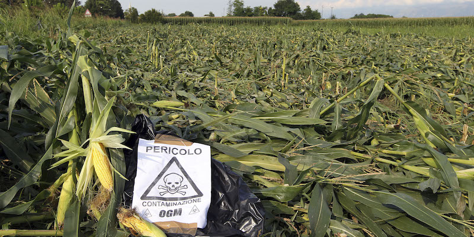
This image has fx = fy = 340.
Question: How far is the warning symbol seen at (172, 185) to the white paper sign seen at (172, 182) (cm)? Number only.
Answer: 0.7

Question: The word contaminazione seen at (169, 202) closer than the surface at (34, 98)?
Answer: Yes.

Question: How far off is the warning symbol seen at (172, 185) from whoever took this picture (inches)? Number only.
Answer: 39.3

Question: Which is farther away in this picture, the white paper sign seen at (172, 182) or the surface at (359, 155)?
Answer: surface at (359, 155)

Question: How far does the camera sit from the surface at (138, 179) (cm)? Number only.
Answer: 96.9

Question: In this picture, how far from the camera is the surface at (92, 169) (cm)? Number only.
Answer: 91.1

